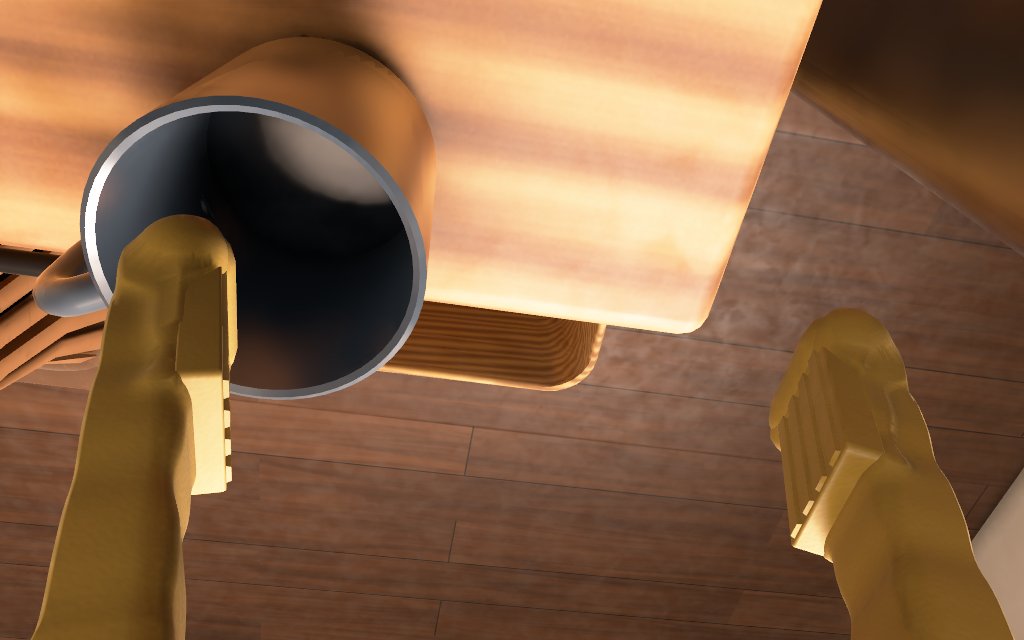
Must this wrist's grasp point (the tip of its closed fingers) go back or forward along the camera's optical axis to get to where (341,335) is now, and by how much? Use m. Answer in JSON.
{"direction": "forward", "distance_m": 0.091}

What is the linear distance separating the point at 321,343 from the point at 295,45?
9.1 centimetres

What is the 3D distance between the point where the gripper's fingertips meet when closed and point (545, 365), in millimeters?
880

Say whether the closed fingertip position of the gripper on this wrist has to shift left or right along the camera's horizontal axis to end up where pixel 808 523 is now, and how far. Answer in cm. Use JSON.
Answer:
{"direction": "right", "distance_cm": 4.3}

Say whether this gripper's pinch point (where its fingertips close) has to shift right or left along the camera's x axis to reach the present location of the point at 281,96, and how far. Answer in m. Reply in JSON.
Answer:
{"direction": "left", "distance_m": 0.056}

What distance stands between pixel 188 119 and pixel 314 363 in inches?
3.27

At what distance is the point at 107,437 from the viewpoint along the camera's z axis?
0.082 meters

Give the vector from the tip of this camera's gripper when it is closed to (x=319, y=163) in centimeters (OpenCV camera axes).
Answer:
(-6.9, -5.6, 11.9)

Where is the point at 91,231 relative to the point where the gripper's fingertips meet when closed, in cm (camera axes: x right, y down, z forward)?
(-10.6, -2.3, 4.4)

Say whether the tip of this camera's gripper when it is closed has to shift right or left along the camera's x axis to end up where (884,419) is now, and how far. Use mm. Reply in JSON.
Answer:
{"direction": "right", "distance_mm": 55}

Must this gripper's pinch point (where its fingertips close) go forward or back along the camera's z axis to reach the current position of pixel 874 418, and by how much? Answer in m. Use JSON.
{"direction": "back", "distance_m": 0.025}

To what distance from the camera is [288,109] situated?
16.6 cm

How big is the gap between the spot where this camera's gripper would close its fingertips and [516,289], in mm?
155

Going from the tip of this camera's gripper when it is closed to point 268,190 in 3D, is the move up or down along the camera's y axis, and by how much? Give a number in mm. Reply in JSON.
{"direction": "up", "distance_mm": 47}

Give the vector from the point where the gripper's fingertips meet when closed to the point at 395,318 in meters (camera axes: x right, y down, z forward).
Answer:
(-0.035, -0.002, 0.072)

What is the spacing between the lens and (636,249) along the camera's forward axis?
0.927 feet

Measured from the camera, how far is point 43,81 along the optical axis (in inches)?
9.56

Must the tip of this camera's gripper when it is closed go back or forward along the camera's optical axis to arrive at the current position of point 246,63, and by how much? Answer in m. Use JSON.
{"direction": "forward", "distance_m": 0.063}

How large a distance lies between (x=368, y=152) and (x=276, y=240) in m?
0.111

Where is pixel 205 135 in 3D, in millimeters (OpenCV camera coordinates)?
(-104, -62, 247)
